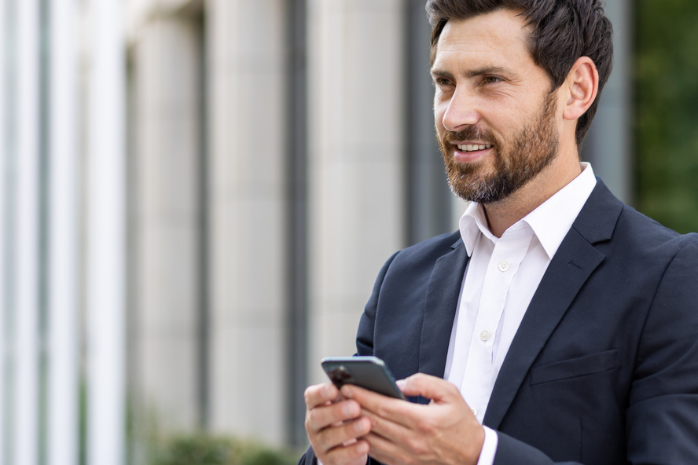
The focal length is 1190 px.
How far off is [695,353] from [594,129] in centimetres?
725

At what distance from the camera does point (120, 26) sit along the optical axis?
8841mm

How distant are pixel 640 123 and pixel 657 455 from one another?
757 centimetres

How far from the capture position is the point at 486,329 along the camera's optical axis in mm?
2299

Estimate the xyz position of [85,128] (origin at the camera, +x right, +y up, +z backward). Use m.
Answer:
(-2.15, 0.85, -9.68)

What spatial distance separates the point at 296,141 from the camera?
574 inches

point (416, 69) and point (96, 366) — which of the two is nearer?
point (96, 366)

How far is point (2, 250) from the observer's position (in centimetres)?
1036

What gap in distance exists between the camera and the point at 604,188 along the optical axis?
95.3 inches

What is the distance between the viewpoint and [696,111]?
8.84m

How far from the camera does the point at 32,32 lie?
394 inches

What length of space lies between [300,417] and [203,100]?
18.1 ft

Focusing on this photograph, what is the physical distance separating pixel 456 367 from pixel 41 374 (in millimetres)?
7952

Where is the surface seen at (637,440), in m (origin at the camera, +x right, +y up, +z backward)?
(0.50, -0.36, -2.06)

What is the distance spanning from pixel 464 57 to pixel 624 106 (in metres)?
7.13

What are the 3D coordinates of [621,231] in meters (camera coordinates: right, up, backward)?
(0.53, 0.00, -2.30)

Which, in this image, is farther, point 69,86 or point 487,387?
point 69,86

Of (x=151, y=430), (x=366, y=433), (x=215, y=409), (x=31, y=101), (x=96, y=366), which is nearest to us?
(x=366, y=433)

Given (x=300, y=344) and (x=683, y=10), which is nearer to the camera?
(x=683, y=10)

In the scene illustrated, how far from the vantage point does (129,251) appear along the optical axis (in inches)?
762

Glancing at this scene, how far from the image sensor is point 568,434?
2.13m

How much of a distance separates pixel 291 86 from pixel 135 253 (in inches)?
218

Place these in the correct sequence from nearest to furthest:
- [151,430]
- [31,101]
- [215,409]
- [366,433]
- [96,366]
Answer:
[366,433] → [96,366] → [31,101] → [151,430] → [215,409]
